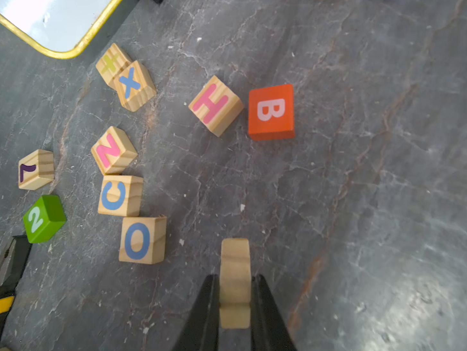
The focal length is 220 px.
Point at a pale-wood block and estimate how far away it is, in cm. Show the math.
Pixel: (114, 152)
Edge pixels: (99, 139), (127, 165)
Size in pixels = √((127 - 99)² + (165 - 139)²) = 38 px
Real size ≈ 3.4 cm
Depth = focal length × real size / size in pixels = 220 × 3.4 / 38 = 19.7 cm
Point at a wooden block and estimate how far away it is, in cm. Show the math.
Pixel: (144, 231)
Edge pixels: (121, 237), (165, 241)
Size in pixels = √((165 - 121)² + (241 - 237)²) = 44 px
Real size ≈ 3.3 cm
Depth = focal length × real size / size in pixels = 220 × 3.3 / 44 = 16.5 cm
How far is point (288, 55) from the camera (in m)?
0.158
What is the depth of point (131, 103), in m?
0.189
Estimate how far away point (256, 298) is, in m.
0.079
